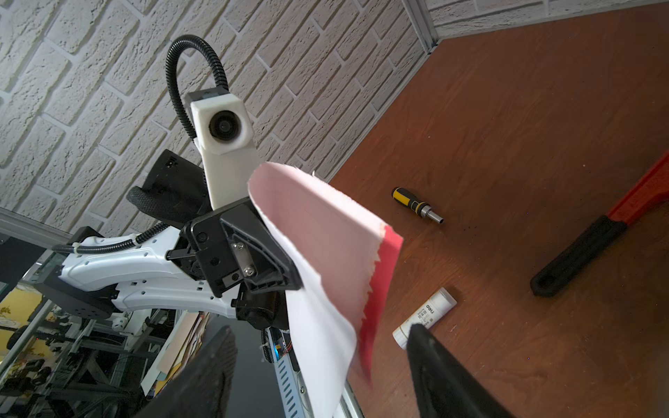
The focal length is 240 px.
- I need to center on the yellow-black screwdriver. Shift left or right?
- right
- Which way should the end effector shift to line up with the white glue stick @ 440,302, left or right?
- right
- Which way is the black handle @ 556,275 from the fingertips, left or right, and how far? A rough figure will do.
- right: 268 millimetres
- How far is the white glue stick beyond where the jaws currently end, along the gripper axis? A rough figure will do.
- 166 millimetres
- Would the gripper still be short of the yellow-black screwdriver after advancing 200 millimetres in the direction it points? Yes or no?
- yes
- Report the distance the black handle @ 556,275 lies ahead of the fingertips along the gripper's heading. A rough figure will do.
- 138 millimetres
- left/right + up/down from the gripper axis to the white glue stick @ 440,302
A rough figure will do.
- right: 166 millimetres, down: 170 millimetres
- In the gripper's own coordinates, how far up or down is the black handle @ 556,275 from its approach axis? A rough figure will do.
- down: 98 millimetres
